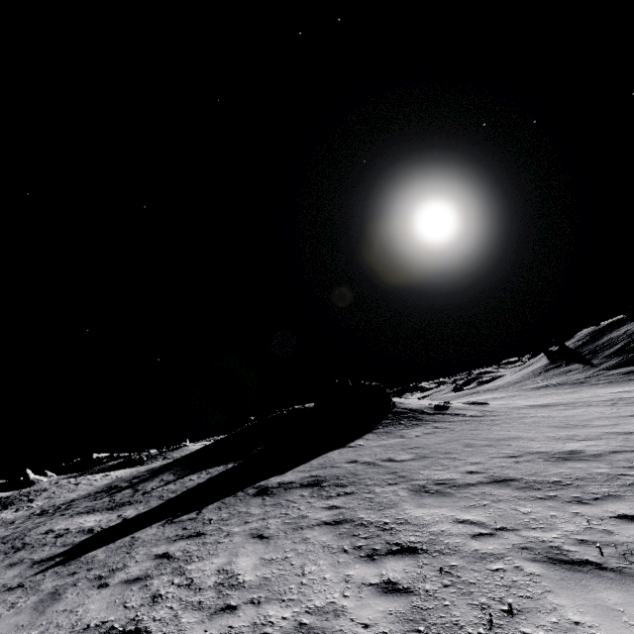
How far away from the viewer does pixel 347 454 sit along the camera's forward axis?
14.9 meters

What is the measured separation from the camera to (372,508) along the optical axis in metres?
7.48

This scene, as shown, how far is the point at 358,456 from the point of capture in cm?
1401

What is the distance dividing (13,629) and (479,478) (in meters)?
9.87

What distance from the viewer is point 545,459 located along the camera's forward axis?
29.8 ft

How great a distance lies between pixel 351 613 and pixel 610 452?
900 centimetres

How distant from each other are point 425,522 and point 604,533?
2705 mm

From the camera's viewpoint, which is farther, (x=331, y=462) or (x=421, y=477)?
(x=331, y=462)

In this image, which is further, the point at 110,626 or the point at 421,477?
the point at 421,477

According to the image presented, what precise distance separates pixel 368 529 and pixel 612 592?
151 inches

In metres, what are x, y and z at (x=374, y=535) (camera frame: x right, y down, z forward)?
(1.10, 4.13, 5.99)

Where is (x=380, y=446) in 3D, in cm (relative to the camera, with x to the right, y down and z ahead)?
(311, 629, 1543)

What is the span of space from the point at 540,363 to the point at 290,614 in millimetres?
82066

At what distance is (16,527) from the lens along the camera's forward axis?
1892 cm

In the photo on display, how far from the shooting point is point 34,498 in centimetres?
3183

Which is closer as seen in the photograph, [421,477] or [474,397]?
[421,477]

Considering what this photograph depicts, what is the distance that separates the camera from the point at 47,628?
511 centimetres

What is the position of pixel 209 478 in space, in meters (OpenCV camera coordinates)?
(-5.58, 8.41, 16.45)

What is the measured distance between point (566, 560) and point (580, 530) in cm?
107

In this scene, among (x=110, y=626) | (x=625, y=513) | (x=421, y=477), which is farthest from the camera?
(x=421, y=477)

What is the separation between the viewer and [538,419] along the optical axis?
1627 cm

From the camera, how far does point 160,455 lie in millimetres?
54812

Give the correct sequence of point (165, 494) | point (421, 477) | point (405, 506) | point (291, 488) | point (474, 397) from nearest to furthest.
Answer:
point (405, 506)
point (421, 477)
point (291, 488)
point (165, 494)
point (474, 397)
